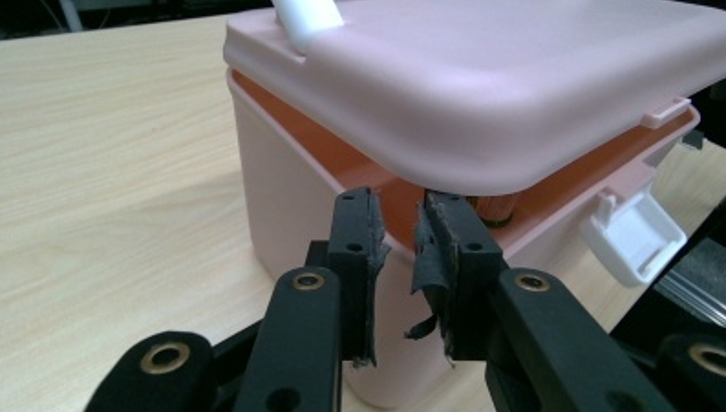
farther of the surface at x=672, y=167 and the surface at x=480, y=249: the surface at x=672, y=167
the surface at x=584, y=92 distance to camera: 0.110 m
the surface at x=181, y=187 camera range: 0.305 m
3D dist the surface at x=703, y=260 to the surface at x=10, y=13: 2.763 m
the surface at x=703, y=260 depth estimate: 1.354 m
